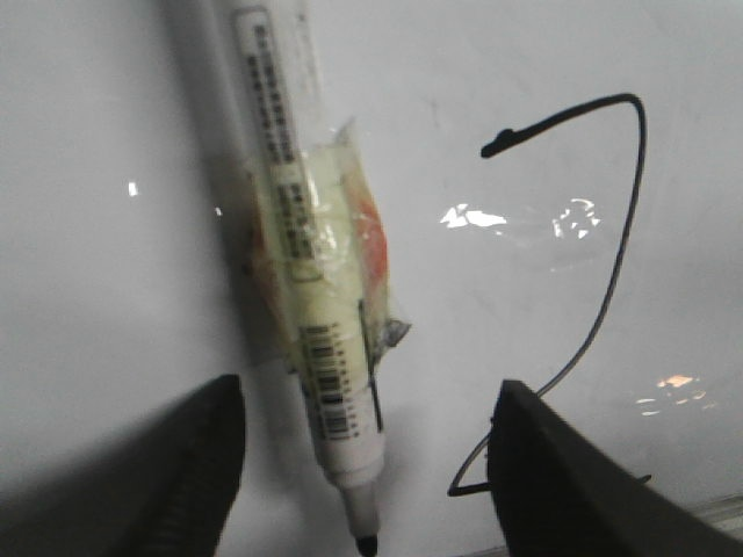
Prompt: Relative to the gripper's current aim, how far over and up or down is the white marker located at (308,268) in centimeters? Leave out the unit. Use signs: + is left and down.
Response: 1.1, -3.5

